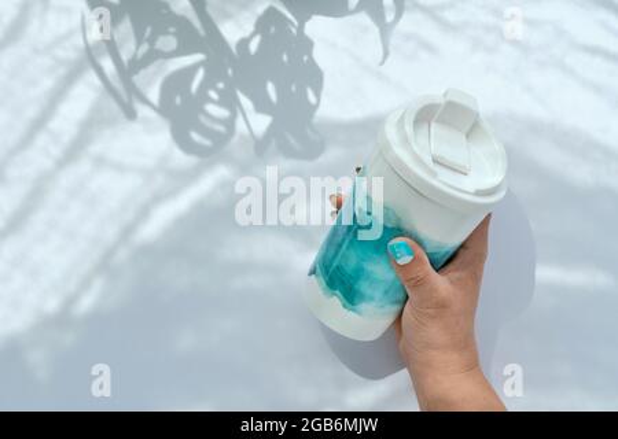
Question: What's the distance between the reusable coffee cup near (x=409, y=205) and the white plastic lid near (x=447, y=151) in metres? Format: JSON
Answer: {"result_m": 0.040}

Question: How long do you think the reusable coffee cup near (x=409, y=205) is in metres? Format: JSON
Answer: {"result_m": 0.170}

Question: Could a parallel gripper set to 0.038 m close around the white plastic lid near (x=447, y=151)? Format: JSON
Answer: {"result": false}

